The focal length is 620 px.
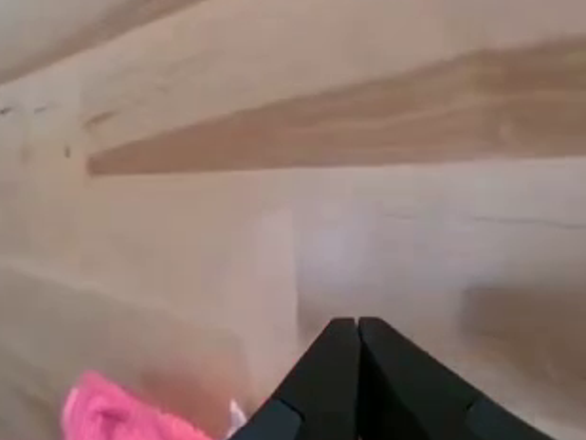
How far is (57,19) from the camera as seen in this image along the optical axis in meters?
0.232

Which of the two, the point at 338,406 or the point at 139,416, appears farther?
the point at 139,416

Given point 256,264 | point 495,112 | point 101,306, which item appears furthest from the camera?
point 101,306

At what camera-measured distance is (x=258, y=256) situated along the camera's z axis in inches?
6.11

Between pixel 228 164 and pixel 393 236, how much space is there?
5.6cm

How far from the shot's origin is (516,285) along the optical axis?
103mm

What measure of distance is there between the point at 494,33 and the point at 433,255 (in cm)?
4.0

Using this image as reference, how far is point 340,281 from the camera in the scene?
135 millimetres

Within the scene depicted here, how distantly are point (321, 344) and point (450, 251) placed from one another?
3.4 cm

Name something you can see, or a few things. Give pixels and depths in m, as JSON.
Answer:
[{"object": "pink towel", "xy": [131, 431], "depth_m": 0.173}]

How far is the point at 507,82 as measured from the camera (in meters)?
0.101

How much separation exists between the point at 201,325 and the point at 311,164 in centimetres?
6.6

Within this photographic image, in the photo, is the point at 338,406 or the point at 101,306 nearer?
the point at 338,406

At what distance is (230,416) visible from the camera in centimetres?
17.2

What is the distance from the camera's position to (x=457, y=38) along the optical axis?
0.108 meters

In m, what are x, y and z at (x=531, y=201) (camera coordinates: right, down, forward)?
(0.039, -0.003, 0.100)

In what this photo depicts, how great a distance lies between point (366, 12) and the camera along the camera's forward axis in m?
0.122

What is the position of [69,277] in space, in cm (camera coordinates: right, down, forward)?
(-9.0, 2.4, 24.9)
